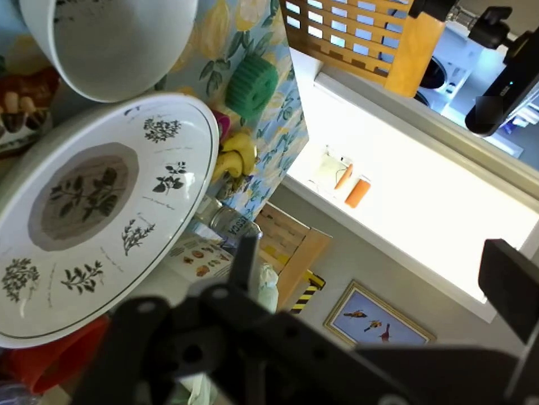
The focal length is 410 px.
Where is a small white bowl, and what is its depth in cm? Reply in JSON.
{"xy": [111, 41], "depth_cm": 35.9}
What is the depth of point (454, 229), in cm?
335.9
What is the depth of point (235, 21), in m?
0.536
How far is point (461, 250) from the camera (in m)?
3.352
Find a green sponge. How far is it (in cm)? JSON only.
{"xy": [254, 80], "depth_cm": 61.1}
